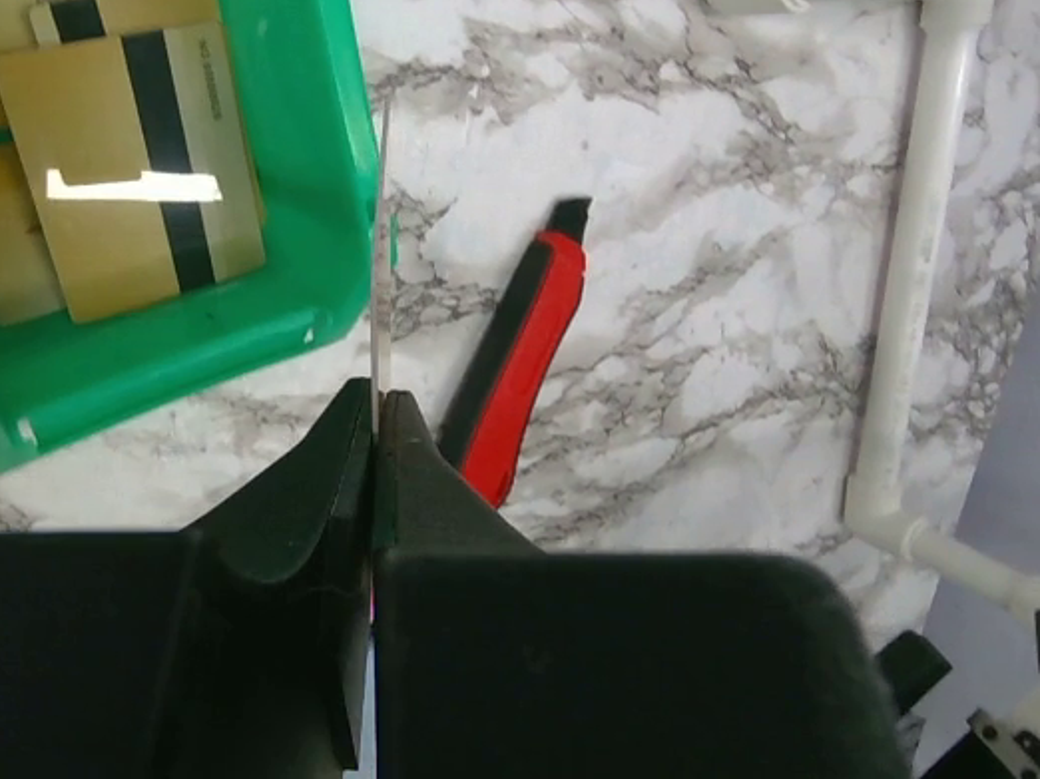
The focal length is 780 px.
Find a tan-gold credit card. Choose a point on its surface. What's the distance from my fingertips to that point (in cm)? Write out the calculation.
Where the fingertips would meet: at (374, 409), depth: about 14.9 cm
Tan-gold credit card: at (120, 120), depth: about 23.4 cm
Forward = object depth - fingertip depth = 23.4 - 14.9 = 8.5 cm
Right of the fingertips: about -8.0 cm
Down from the fingertips: about -7.6 cm
Total distance = sqrt(forward^2 + right^2 + down^2) = sqrt(8.5^2 + (-8.0)^2 + (-7.6)^2) = 13.9 cm
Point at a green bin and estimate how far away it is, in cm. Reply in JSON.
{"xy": [14, 391], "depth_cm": 22.1}
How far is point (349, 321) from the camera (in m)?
0.256
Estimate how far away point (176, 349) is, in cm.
23.5
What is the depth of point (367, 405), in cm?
13.0
